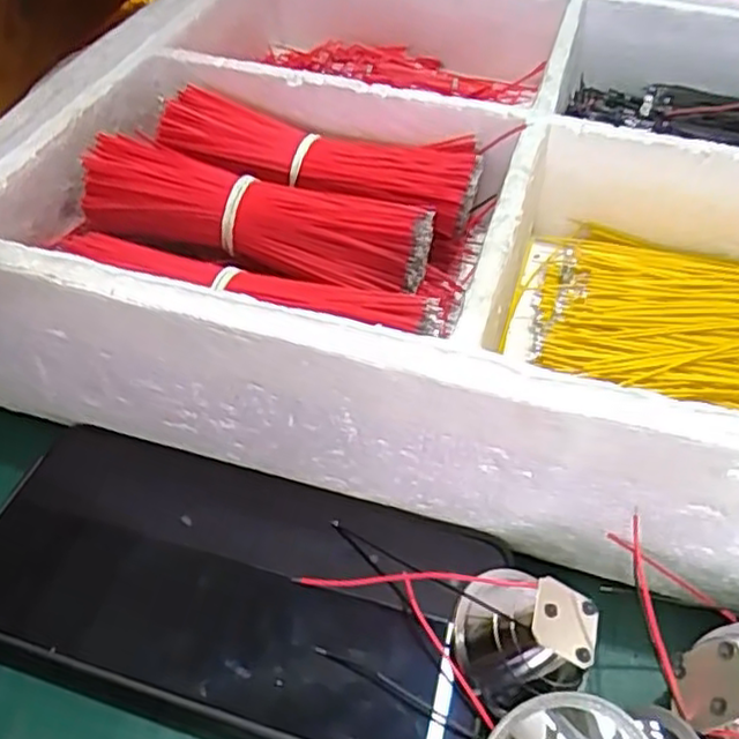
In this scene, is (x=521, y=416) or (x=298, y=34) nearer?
(x=521, y=416)

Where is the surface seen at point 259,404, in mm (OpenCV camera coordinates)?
(-34, 11, 237)

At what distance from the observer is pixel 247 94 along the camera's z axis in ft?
1.101

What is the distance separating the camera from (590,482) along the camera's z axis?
0.700 feet

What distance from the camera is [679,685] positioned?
199mm

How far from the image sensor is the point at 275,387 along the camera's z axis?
0.748ft

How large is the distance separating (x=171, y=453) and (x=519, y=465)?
4.97 inches

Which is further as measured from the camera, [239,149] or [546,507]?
[239,149]

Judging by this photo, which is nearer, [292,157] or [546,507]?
[546,507]

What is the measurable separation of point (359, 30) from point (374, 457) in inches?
11.65

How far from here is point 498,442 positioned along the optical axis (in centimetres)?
21.3

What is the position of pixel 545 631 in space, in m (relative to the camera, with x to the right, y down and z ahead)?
(0.046, 0.069, 0.200)

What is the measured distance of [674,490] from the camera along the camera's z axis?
0.205 metres

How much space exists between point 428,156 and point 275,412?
0.143m

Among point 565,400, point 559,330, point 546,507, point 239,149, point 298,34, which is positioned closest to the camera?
point 565,400

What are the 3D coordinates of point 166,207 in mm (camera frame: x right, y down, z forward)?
(-78, -62, 291)

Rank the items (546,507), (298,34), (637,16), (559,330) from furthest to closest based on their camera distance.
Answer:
(298,34) > (637,16) > (559,330) > (546,507)

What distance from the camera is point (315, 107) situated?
13.10 inches

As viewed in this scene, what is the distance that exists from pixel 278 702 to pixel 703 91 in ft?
1.188

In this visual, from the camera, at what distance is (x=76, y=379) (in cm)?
25.8

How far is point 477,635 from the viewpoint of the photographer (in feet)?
0.708

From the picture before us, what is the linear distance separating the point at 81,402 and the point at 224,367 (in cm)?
7.0

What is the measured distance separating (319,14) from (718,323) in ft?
0.967
